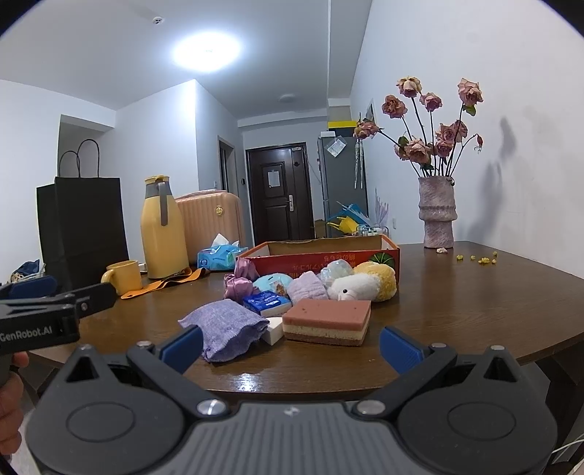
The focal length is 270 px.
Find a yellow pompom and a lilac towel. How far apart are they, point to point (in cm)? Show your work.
Yellow pompom: pixel (381, 277), depth ≈ 39.6 cm
Lilac towel: pixel (306, 287), depth ≈ 40.2 cm
Gap across the image ≈ 11.5 cm
Depth gap = 40.2 - 39.6 = 0.6 cm
Distance = sqrt(gap across the image^2 + depth gap^2) = sqrt(11.5^2 + 0.6^2) = 11.5 cm
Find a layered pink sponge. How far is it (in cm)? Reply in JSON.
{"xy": [328, 320], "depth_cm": 30.0}
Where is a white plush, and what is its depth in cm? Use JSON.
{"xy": [352, 287], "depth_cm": 39.1}
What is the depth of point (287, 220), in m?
5.02
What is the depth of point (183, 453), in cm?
3.9
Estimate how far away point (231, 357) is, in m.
0.29
